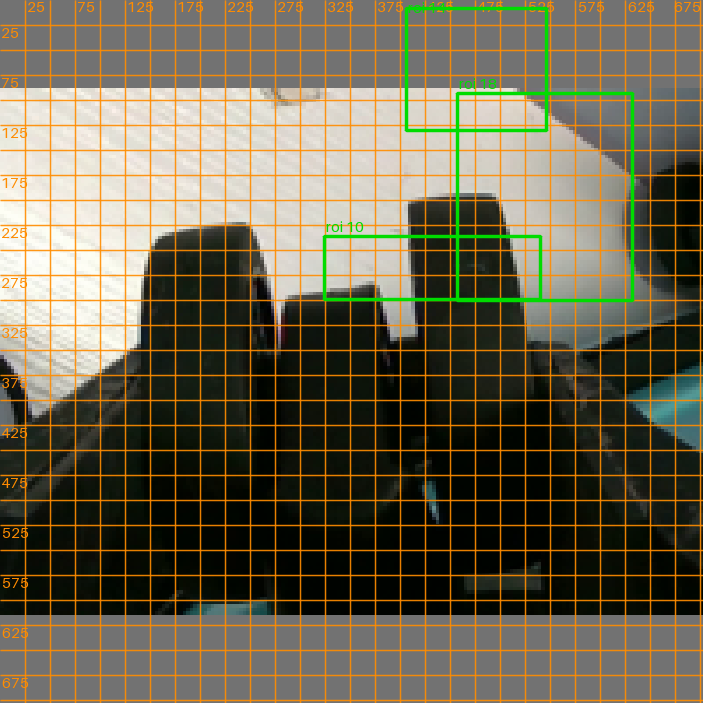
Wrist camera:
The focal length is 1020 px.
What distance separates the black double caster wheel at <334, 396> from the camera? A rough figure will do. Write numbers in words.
Thirteen centimetres
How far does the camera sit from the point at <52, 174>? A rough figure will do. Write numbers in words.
Thirty-one centimetres
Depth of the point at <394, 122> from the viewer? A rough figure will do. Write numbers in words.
Thirty-seven centimetres
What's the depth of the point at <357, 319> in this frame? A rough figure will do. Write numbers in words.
Thirteen centimetres
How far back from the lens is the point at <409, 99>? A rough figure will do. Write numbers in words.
Thirty-eight centimetres
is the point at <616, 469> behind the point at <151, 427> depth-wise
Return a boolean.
False
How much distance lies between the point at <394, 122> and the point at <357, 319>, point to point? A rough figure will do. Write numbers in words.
Twenty-five centimetres
